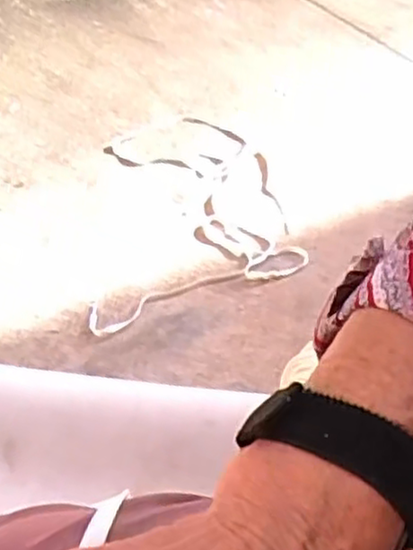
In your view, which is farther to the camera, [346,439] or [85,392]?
[85,392]

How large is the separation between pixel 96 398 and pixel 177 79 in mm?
955

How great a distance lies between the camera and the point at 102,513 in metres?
0.30

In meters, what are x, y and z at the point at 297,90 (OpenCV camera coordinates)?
(0.198, -0.399, 1.567)

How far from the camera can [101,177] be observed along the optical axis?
1.29 metres

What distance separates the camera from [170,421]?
78.5cm

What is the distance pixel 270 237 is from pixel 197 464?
483 millimetres

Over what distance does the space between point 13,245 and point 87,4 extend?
3.571ft

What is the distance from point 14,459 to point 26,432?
0.03 m

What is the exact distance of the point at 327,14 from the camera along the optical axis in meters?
1.93

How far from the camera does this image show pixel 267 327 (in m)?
1.00

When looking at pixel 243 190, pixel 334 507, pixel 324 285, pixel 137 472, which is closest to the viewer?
pixel 334 507

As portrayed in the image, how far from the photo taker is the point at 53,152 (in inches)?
52.95

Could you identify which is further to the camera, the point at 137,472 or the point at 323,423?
the point at 137,472

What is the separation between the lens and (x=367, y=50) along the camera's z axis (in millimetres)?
1768

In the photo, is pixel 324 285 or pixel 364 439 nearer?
pixel 364 439

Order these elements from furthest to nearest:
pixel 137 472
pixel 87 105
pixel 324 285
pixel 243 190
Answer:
1. pixel 87 105
2. pixel 243 190
3. pixel 324 285
4. pixel 137 472

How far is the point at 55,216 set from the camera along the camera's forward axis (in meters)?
1.20

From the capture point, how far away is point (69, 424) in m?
0.80

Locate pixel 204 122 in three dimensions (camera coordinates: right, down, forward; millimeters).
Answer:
(-4, -307, 1462)

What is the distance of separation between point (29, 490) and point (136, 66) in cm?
111.8

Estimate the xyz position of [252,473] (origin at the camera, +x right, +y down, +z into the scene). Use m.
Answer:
(0.014, 0.060, 0.214)

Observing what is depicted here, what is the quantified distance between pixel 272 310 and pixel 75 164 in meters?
0.51
